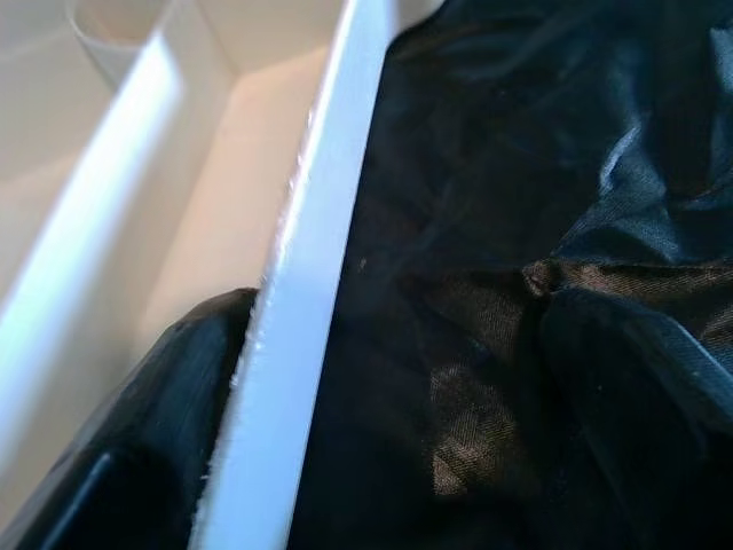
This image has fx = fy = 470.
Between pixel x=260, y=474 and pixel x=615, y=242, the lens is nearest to pixel x=260, y=474.
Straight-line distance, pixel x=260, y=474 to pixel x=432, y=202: 3.1in.
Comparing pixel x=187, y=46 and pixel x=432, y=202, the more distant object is pixel x=187, y=46.
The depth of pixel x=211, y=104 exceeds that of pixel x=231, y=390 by 4.0in.
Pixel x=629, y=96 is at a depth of 4.9in.
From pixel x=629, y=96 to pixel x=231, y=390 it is 4.8in.
